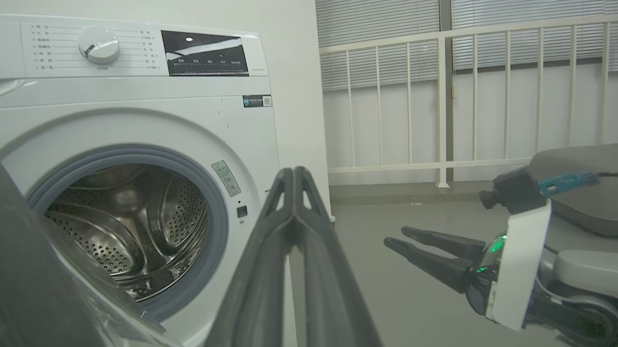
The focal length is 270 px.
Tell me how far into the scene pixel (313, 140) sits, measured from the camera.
144.8cm.
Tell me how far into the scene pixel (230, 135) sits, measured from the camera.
52.5cm.
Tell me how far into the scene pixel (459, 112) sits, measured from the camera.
176.6cm.
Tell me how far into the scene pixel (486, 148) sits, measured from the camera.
178.3cm.
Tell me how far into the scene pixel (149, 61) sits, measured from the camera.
43.1cm.
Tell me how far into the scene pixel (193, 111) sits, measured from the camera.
47.8cm.
